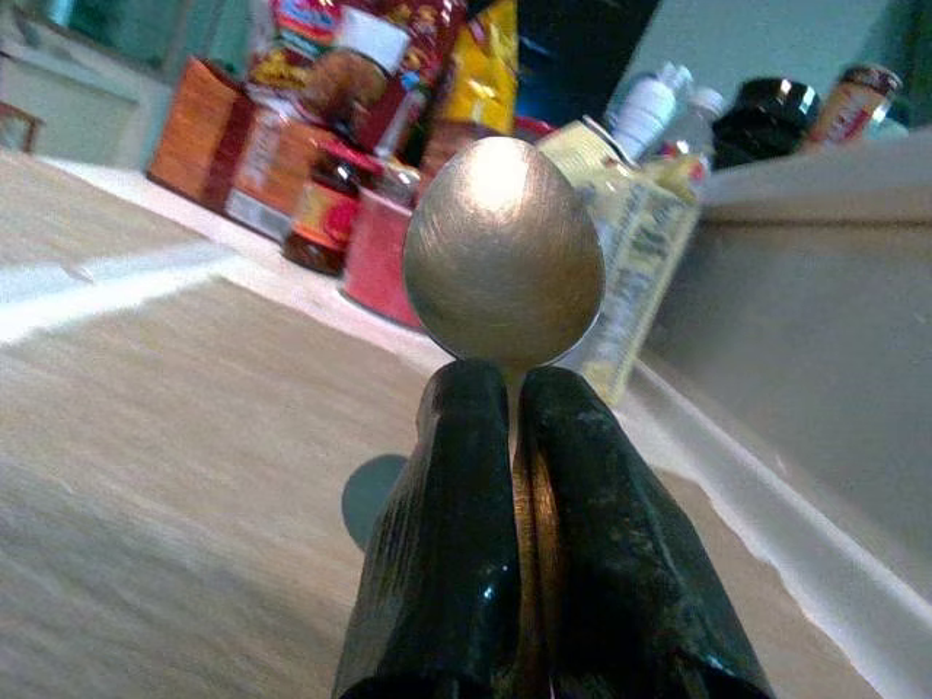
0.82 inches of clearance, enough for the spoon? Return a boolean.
false

